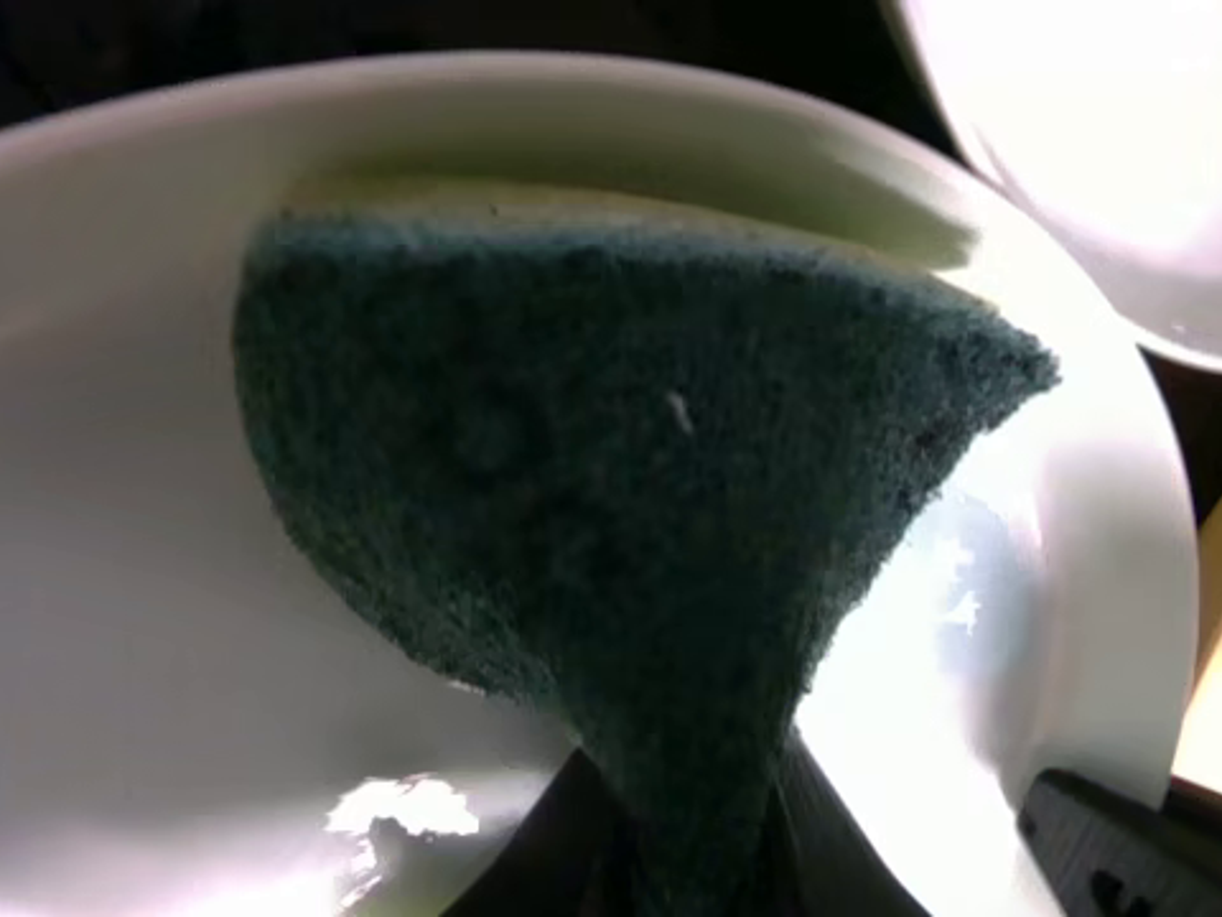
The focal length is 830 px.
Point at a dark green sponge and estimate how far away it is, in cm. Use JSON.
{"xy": [617, 408], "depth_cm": 7.3}
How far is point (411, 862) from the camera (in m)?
0.116
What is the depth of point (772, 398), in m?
0.075
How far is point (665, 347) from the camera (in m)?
0.072
